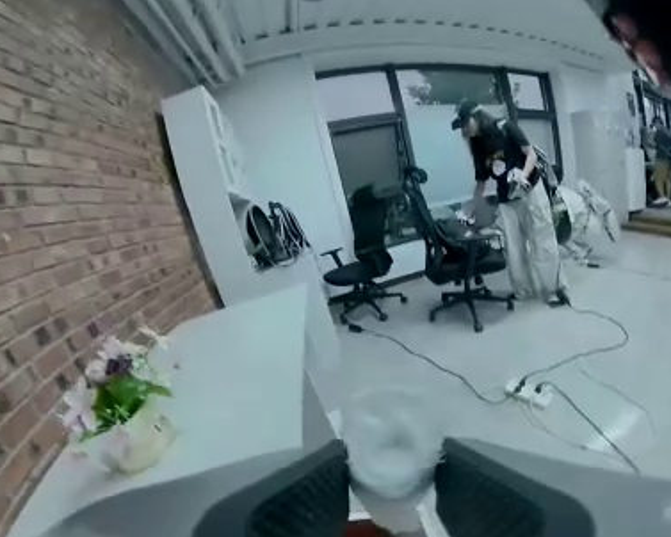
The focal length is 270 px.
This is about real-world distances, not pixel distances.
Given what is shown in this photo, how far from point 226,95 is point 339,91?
3.837 ft

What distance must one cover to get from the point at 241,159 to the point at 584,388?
2.79m

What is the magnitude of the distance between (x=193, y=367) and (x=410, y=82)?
3.52 m

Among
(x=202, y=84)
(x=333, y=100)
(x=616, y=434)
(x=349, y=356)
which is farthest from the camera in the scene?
(x=333, y=100)

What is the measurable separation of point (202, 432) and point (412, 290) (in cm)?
254.5

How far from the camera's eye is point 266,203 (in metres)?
2.64

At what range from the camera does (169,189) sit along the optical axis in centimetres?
143.1

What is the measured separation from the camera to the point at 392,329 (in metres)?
2.04

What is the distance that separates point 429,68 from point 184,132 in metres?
2.92

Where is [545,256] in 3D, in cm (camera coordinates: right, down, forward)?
(156.2, -13.1, 165.3)

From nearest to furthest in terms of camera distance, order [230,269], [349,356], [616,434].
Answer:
[616,434], [230,269], [349,356]

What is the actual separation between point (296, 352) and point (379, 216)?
2005mm

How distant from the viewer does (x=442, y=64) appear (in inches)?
109.89

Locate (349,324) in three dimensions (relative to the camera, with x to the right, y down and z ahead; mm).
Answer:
(116, 476, 2243)

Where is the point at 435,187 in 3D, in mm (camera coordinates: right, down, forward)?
(1193, -1024, 3117)

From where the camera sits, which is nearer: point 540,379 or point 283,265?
point 540,379

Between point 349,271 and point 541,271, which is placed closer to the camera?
point 541,271

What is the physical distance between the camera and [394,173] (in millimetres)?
3047

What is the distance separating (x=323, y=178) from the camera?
8.798 ft

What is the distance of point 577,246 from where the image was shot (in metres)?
2.25

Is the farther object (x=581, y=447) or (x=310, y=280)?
(x=310, y=280)

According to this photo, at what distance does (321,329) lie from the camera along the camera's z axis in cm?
174.2

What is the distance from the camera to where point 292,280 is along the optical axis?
64.39 inches
